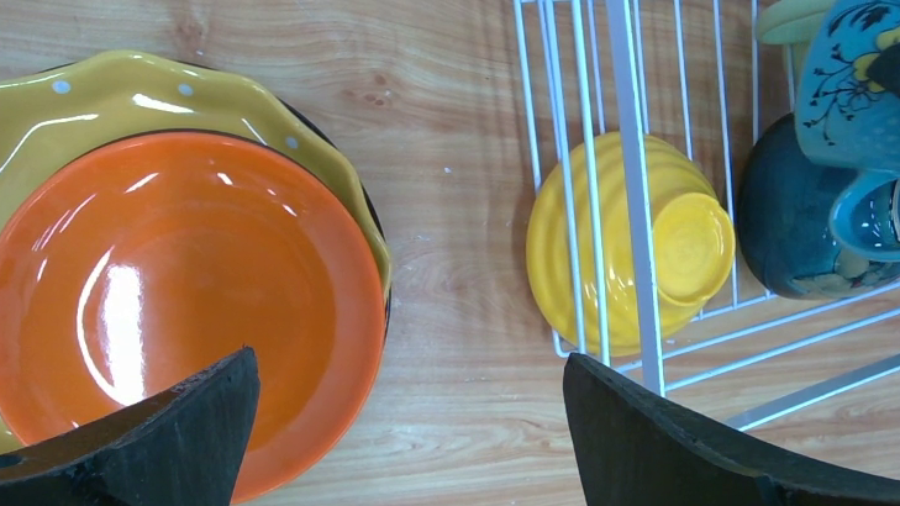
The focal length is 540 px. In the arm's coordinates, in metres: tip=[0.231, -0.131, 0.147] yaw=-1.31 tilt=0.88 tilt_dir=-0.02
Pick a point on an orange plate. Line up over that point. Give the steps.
Orange plate: at (182, 252)
Where the gripper would land: (346, 328)
Offset right in the image ≈ -0.067 m
Offset up in the image ≈ 0.032 m
Image right, in the arm's axes = (cos(yaw), sin(yaw)) = (cos(-1.31), sin(-1.31)) = (0.258, -0.966)
Image up, in the arm's axes = (-sin(yaw), cos(yaw)) = (0.966, 0.258)
Move = offset right × image right + offset up × image up = -0.067 × (0.258, -0.966) + 0.032 × (0.966, 0.258) = (0.014, 0.073) m
New position = tip + move = (0.231, -0.131) + (0.014, 0.073) = (0.245, -0.058) m
Distance to move = √(0.014² + 0.073²) = 0.074 m
Already lined up (within 0.02 m)? 0.074 ≥ 0.02, so no
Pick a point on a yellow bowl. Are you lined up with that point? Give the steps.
Yellow bowl: at (688, 216)
Where the gripper would land: (346, 328)
Offset right in the image ≈ 0.159 m
Offset up in the image ≈ 0.054 m
Image right, in the arm's axes = (cos(yaw), sin(yaw)) = (cos(-1.31), sin(-1.31)) = (0.258, -0.966)
Image up, in the arm's axes = (-sin(yaw), cos(yaw)) = (0.966, 0.258)
Move = offset right × image right + offset up × image up = 0.159 × (0.258, -0.966) + 0.054 × (0.966, 0.258) = (0.093, -0.140) m
New position = tip + move = (0.231, -0.131) + (0.093, -0.140) = (0.324, -0.271) m
Distance to move = √(0.093² + (-0.140)²) = 0.168 m
Lined up (within 0.02 m)? 0.168 ≥ 0.02, so no
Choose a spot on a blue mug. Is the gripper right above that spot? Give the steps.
Blue mug: at (862, 130)
Where the gripper would land: (346, 328)
Offset right in the image ≈ 0.208 m
Offset up in the image ≈ 0.089 m
Image right, in the arm's axes = (cos(yaw), sin(yaw)) = (cos(-1.31), sin(-1.31)) = (0.258, -0.966)
Image up, in the arm's axes = (-sin(yaw), cos(yaw)) = (0.966, 0.258)
Move = offset right × image right + offset up × image up = 0.208 × (0.258, -0.966) + 0.089 × (0.966, 0.258) = (0.140, -0.178) m
New position = tip + move = (0.231, -0.131) + (0.140, -0.178) = (0.371, -0.309) m
Distance to move = √(0.140² + (-0.178)²) = 0.226 m
Lined up (within 0.02 m)? 0.226 ≥ 0.02, so no
